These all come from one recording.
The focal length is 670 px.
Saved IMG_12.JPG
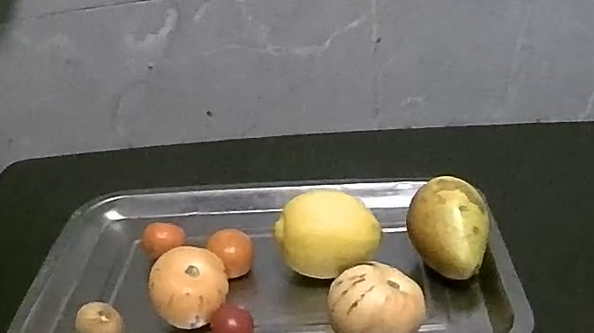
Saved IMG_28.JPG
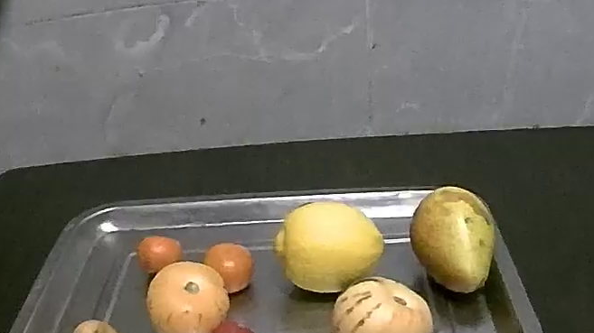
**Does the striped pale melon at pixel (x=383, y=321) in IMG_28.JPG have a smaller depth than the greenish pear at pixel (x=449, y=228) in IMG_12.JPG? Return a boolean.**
True

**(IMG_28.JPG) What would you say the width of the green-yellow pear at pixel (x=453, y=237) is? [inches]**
1.9 inches

